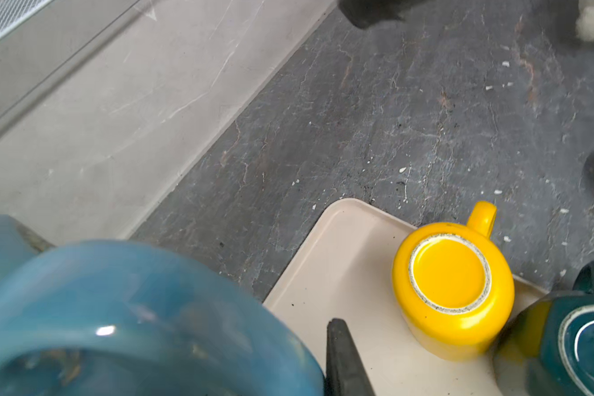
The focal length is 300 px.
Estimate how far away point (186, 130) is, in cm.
55.3
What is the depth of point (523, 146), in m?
0.341
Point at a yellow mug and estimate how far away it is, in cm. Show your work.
Pixel: (452, 278)
Opposite edges: (397, 298), (510, 271)
Size in the image = √((510 - 397)² + (298 - 271)²) = 116 px
Actual size ≈ 7.6 cm
Distance from the camera = focal length × actual size / size in the image = 300 × 7.6 / 116 = 19.7 cm
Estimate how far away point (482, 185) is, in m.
0.334
